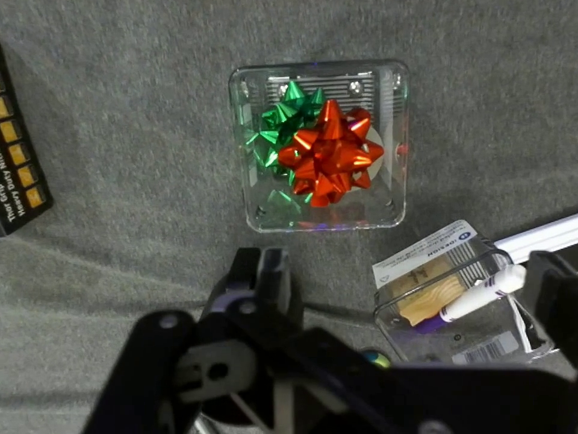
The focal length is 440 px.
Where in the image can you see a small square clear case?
[327,223]

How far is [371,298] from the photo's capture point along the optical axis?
0.398m

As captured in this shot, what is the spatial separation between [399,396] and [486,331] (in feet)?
1.075

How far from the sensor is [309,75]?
1.051 ft

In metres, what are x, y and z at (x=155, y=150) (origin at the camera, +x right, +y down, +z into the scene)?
(-0.104, -0.052, 0.357)

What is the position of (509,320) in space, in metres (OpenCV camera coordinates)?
(0.184, 0.086, 0.354)

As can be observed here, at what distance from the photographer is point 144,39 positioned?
32.4 cm

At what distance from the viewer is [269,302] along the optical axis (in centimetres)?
12.0

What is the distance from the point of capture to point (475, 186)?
0.347 m

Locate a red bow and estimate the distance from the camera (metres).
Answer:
[333,154], 0.282 metres

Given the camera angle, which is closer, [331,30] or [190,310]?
[331,30]

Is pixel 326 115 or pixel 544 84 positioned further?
pixel 544 84

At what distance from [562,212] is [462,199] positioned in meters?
0.086

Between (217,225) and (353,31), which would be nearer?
(353,31)

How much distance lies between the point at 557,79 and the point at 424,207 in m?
0.134

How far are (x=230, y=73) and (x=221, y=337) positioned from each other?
0.839 ft

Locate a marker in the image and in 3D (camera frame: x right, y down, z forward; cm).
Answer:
(478, 301), at (13.5, 6.1, 30.5)

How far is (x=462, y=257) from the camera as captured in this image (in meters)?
0.309

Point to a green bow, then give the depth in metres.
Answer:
(288,120), 0.305 metres

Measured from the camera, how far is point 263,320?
11.0 centimetres

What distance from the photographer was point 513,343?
34.6 centimetres
